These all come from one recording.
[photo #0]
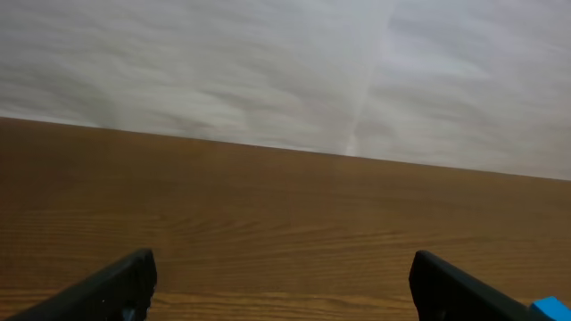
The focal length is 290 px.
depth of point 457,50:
60 centimetres.
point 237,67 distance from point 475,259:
54 centimetres.
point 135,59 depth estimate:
56 centimetres.
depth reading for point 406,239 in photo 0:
46 centimetres.
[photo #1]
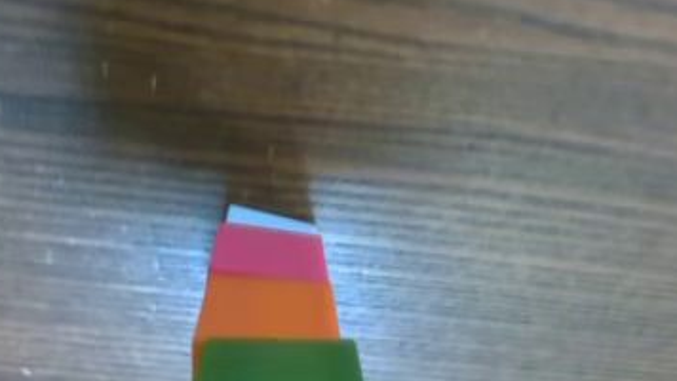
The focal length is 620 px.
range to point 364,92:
17 centimetres.
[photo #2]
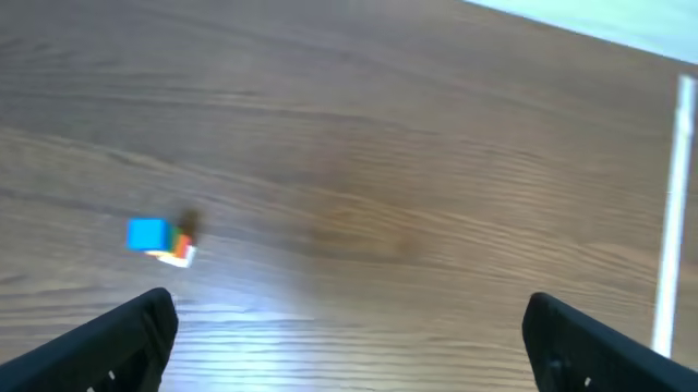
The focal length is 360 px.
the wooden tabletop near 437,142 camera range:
53 centimetres.
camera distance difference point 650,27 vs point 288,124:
12 centimetres.
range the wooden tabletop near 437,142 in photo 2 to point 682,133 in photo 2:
47 centimetres.
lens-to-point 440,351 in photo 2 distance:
46 centimetres.
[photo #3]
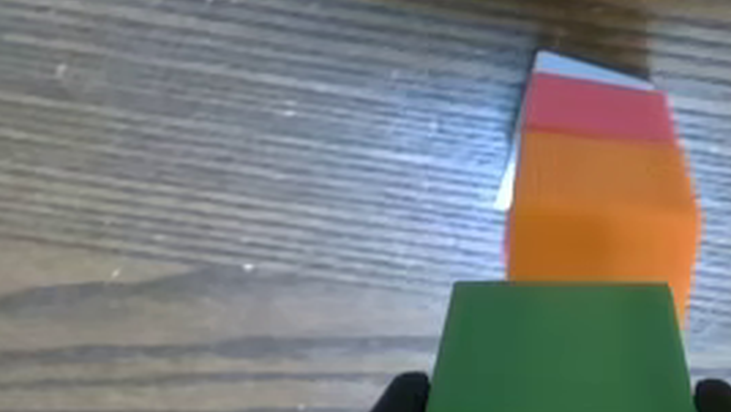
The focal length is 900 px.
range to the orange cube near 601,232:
12 centimetres.
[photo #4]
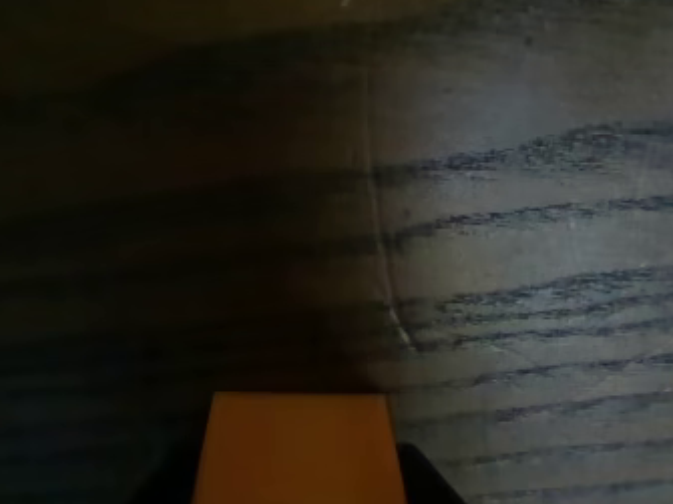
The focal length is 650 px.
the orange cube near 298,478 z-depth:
8 centimetres.
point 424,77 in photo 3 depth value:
19 centimetres.
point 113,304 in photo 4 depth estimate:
9 centimetres.
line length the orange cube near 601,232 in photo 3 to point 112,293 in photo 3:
14 centimetres.
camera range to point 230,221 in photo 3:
22 centimetres.
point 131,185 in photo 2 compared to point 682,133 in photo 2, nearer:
Point 131,185 in photo 2.
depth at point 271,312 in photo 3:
23 centimetres.
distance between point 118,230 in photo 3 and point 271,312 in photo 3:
4 centimetres.
